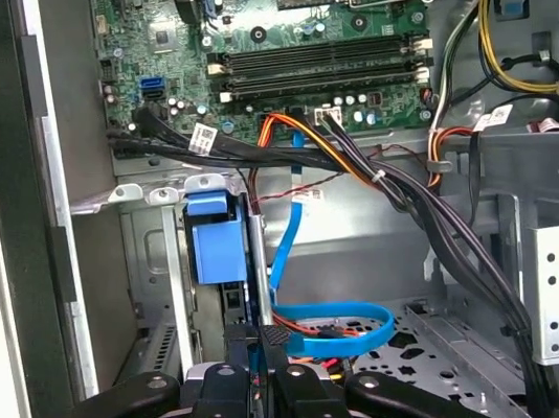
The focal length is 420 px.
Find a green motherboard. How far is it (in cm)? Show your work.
Location: (274, 23)
Endpoints: (96, 35), (425, 35)
Size in the image = 425 - 96 = 329 px
Actual size ≈ 24.1 cm
Depth = focal length · actual size / size in the image = 420 · 24.1 / 329 = 30.8 cm
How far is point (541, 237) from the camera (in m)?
0.17
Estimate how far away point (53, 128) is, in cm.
16.5
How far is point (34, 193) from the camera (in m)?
0.16
